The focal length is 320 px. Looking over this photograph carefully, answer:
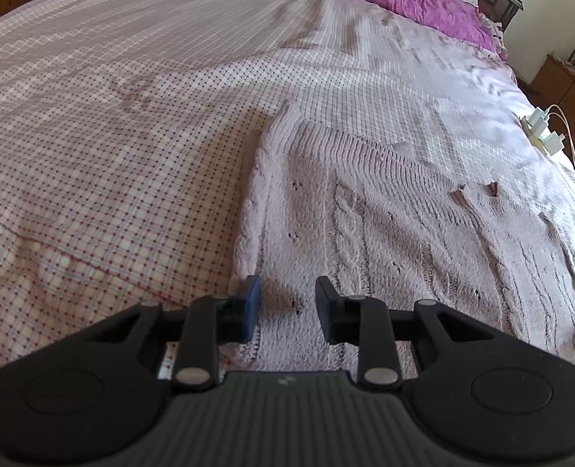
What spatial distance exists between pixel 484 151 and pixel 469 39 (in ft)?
4.489

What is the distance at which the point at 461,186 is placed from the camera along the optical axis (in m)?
0.340

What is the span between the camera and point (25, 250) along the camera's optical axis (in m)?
0.155

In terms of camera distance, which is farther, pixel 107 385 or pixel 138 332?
pixel 138 332

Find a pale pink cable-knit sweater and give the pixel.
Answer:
[391, 220]

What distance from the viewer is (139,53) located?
325 mm

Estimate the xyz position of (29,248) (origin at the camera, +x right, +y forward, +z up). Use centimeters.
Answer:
(-16.3, 15.6, -1.4)

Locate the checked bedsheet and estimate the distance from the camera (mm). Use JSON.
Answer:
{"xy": [88, 146], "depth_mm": 214}

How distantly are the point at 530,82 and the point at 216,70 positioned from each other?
108.03 inches

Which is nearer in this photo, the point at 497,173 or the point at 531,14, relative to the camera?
the point at 497,173

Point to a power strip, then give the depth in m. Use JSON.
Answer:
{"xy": [542, 128], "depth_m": 0.695}

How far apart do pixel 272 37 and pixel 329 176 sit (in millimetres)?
365

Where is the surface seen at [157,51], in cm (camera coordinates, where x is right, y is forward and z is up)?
(-16.6, 33.6, 22.6)

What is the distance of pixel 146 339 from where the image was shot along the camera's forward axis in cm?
7.4

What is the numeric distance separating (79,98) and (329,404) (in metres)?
0.328

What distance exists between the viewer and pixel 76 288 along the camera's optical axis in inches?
5.99

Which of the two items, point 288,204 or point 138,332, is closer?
point 138,332

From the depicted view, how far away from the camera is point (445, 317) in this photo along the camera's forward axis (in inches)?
3.19

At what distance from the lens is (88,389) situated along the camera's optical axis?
0.051 meters

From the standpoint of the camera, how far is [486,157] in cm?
44.7
